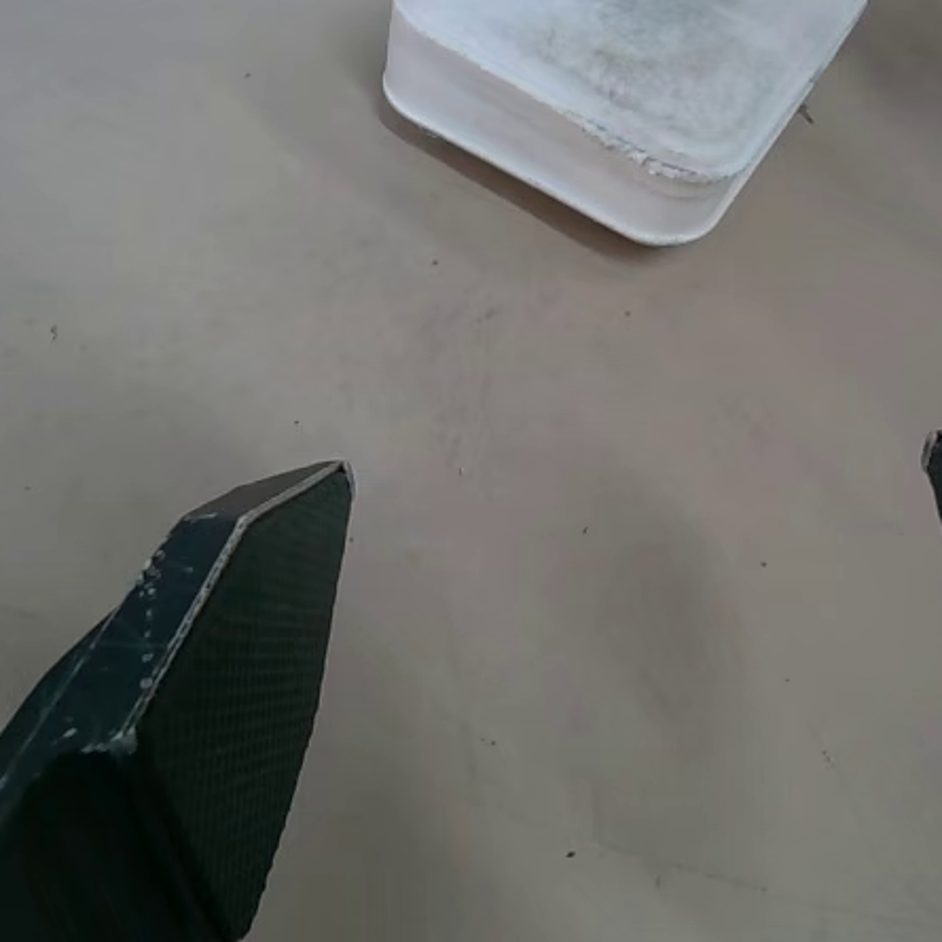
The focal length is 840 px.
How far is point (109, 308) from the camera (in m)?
0.140
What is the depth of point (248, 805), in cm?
7.0
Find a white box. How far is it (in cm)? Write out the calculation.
Pixel: (638, 41)
Endpoints: (384, 85), (813, 85)
Apparent size = 813 - 384 = 429 px
True size ≈ 9.6 cm
Distance = focal length × true size / apparent size = 840 × 9.6 / 429 = 18.8 cm
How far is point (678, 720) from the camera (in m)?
0.130
